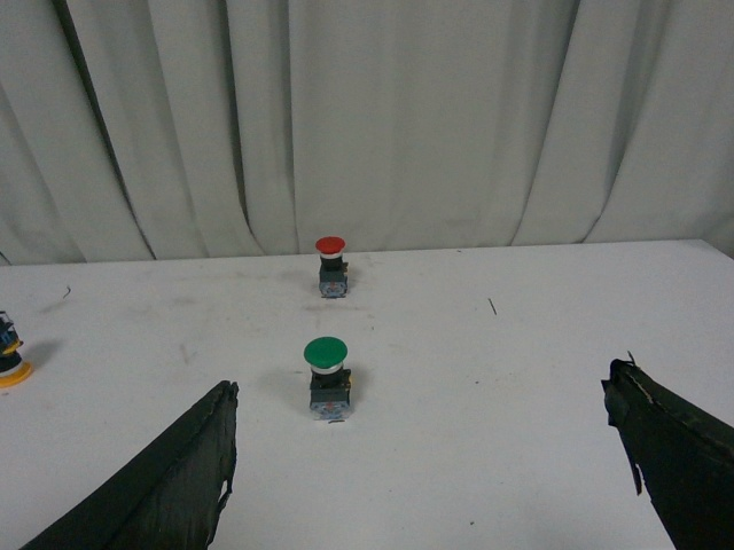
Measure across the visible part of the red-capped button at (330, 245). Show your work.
Actual size ≈ 3.7 cm
Opposite edges: (315, 245), (344, 245)
Size in the image = 344 - 315 = 29 px
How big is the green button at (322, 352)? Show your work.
Actual size ≈ 3.7 cm
Opposite edges: (304, 352), (346, 352)
Size in the image = 346 - 304 = 42 px
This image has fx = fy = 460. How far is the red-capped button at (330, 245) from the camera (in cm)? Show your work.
Depth = focal length × actual size / size in the image = 460 × 3.7 / 29 = 58.7 cm
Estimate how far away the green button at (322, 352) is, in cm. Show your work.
Depth = focal length × actual size / size in the image = 460 × 3.7 / 42 = 40.5 cm
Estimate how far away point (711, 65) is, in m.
0.561
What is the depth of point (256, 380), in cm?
48.0
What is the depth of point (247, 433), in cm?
42.1
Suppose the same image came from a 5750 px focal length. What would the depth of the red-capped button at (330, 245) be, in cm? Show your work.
Depth = focal length × actual size / size in the image = 5750 × 3.7 / 29 = 733.6 cm
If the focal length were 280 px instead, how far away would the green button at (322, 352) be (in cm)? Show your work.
Depth = focal length × actual size / size in the image = 280 × 3.7 / 42 = 24.7 cm
